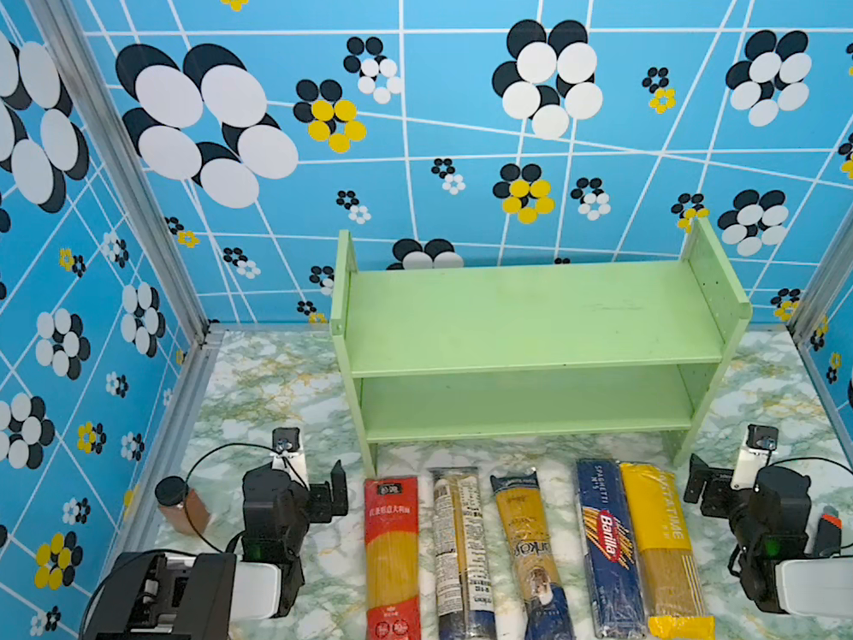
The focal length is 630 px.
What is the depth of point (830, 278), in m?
1.131
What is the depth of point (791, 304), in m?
1.224
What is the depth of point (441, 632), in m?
0.849
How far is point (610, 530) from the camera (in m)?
0.912
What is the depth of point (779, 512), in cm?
71.4
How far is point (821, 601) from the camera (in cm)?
61.5
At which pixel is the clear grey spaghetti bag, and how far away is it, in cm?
(465, 592), 86.4 cm
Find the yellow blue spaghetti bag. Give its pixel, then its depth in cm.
(547, 629), 82.6 cm
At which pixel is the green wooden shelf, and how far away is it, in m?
(428, 353), 0.801 m
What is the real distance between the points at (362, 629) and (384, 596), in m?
0.054
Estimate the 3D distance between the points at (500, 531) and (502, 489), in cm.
6.4
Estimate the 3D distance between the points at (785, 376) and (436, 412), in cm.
67.0
